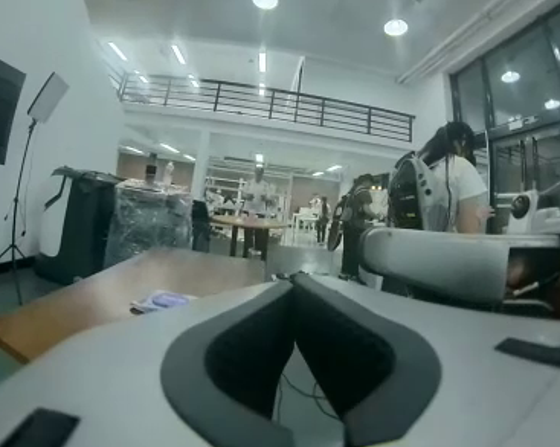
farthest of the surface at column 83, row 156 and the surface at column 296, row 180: surface at column 296, row 180
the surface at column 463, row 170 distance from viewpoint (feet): 2.7
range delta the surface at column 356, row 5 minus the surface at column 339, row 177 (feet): -9.2
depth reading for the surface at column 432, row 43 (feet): 13.2
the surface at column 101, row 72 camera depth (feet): 6.8
